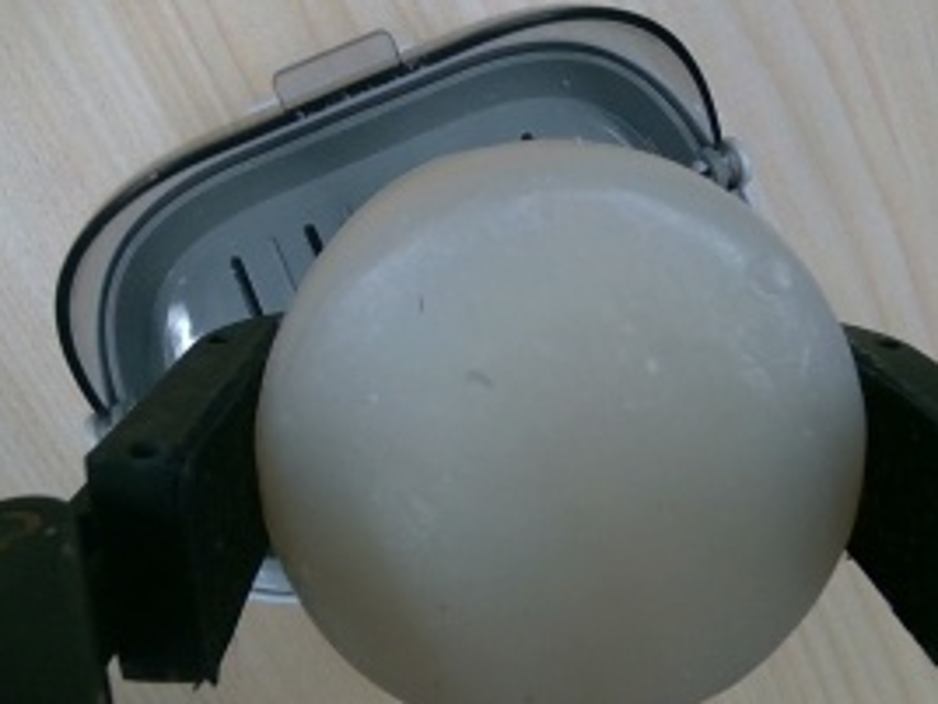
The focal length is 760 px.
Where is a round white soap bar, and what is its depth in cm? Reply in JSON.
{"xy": [561, 401], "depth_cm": 7.4}
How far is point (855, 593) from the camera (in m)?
0.22
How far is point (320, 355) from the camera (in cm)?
7.5
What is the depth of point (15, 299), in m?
0.18
